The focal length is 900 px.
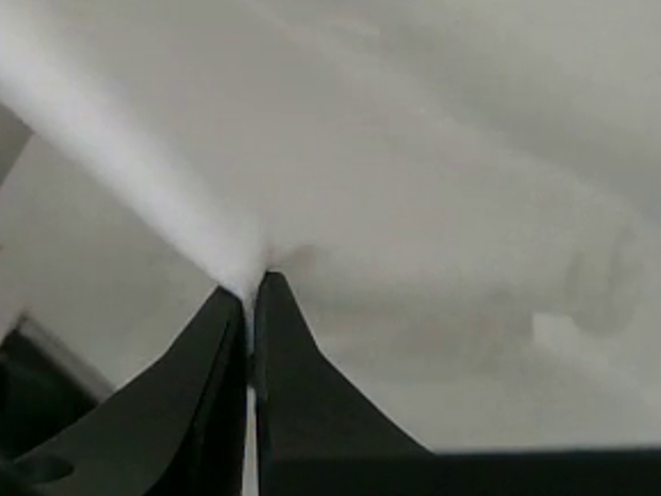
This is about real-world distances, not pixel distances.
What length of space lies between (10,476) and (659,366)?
411mm

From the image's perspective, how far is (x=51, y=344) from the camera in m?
0.667

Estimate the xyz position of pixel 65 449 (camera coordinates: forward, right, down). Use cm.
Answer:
(8.1, -2.4, 1.8)

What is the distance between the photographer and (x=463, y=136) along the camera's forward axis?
519mm

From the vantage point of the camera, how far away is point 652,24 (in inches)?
18.89

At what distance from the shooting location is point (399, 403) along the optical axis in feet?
1.565

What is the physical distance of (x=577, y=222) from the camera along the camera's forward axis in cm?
45.8

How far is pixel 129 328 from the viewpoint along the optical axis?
629 millimetres

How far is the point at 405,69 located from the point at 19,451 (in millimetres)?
346

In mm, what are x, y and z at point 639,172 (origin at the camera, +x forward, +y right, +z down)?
(452, 153, -38)

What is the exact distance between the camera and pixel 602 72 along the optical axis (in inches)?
19.15

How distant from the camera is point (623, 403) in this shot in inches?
16.32

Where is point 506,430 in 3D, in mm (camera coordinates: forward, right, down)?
(440, 83, 86)

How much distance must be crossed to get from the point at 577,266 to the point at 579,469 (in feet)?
1.408

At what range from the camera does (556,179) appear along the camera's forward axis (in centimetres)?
47.6
